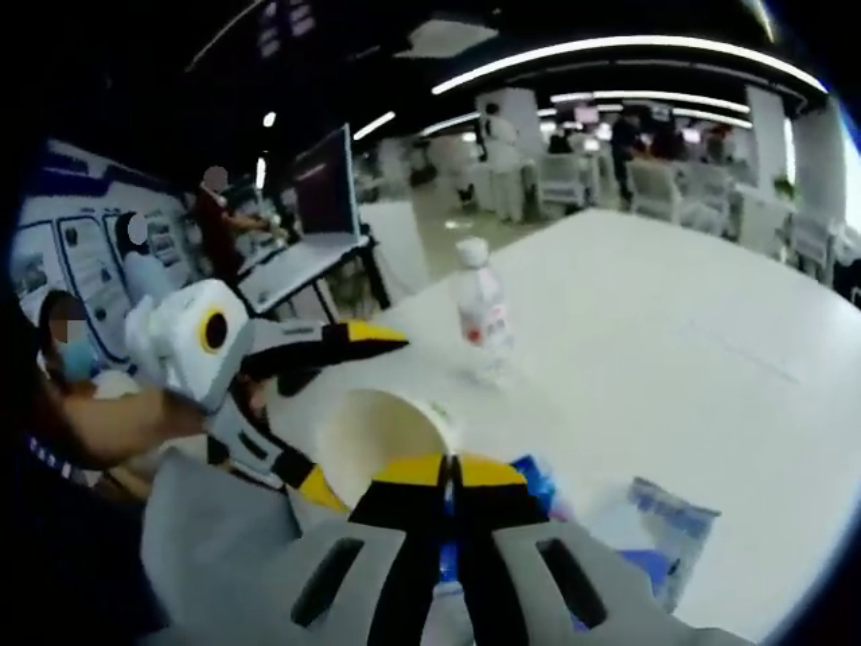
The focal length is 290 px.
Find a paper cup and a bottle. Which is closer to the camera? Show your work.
Paper cup: pixel (374, 429), depth ~ 13.7 cm
Bottle: pixel (482, 308), depth ~ 29.9 cm
Depths: 13.7 < 29.9
Closer to the camera: paper cup
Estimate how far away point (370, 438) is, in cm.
13.7
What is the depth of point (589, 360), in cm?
34.7
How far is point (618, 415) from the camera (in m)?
0.267
